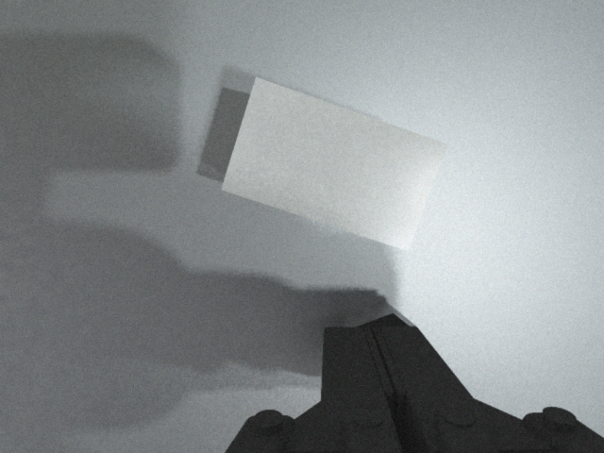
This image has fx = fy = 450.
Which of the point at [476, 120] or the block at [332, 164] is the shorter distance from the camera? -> block at [332, 164]
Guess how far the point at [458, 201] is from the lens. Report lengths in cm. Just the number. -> 11.9
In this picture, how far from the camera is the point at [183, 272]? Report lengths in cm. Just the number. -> 11.9
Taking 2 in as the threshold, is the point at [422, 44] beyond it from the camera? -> Yes
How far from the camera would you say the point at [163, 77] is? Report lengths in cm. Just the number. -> 11.2
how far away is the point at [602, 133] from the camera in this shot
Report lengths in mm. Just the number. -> 117
